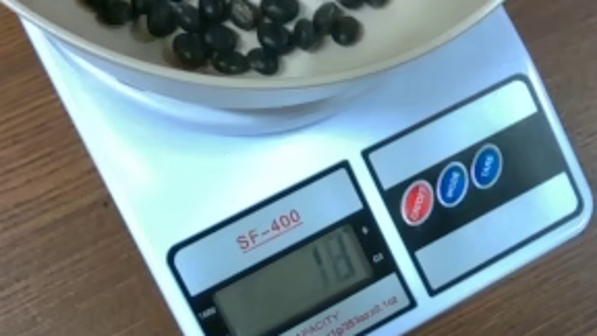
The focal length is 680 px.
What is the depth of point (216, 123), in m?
0.21
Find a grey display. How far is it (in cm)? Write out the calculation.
Position in the image: (322, 270)
Edge pixels: (227, 322), (362, 249)
Span in the image = sqrt((362 - 227)^2 + (322 - 249)^2) = 153 px
Actual span ≈ 5.1 cm
Distance from the camera = focal length * actual span / span in the image = 680 * 5.1 / 153 = 22.7 cm
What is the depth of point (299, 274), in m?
0.22
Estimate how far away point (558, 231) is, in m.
0.24
